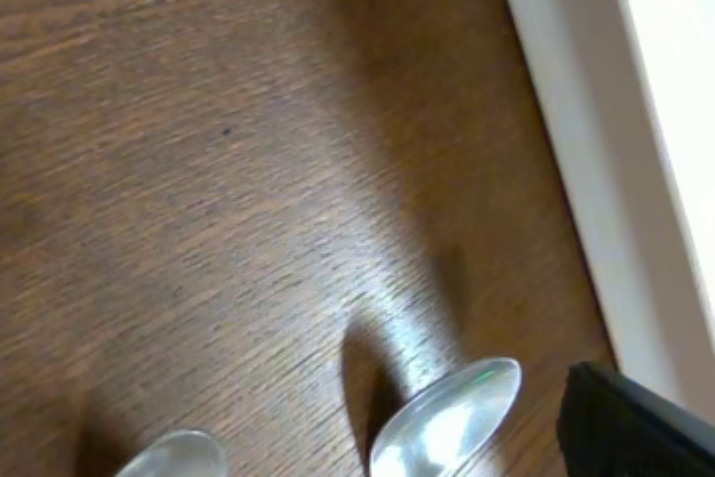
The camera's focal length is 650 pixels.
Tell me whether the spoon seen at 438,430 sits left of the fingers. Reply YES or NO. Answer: NO
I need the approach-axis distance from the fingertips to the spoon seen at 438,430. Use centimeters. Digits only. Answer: 3.5
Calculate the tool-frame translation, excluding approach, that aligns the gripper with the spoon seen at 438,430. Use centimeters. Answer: right 3.8 and down 4.4
